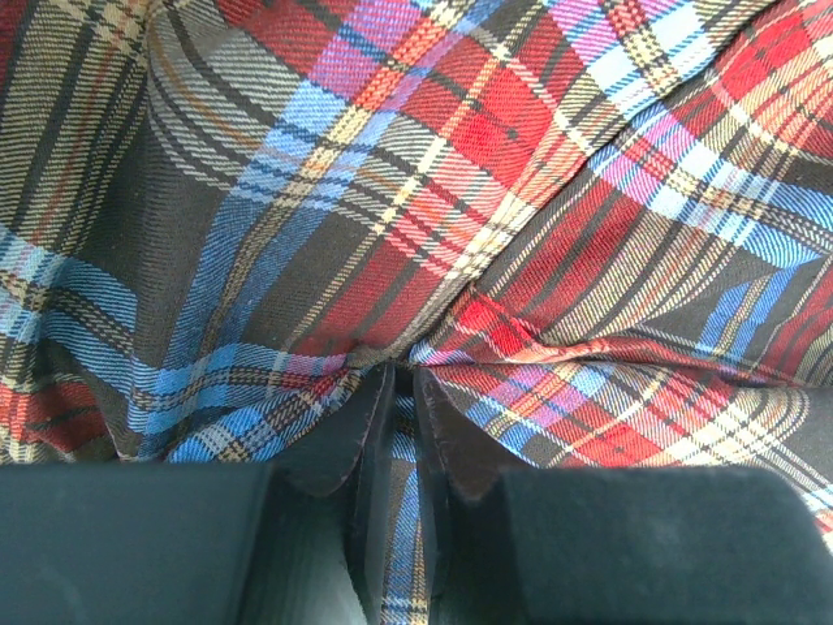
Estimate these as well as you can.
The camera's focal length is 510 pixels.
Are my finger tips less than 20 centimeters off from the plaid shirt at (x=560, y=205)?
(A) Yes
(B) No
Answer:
A
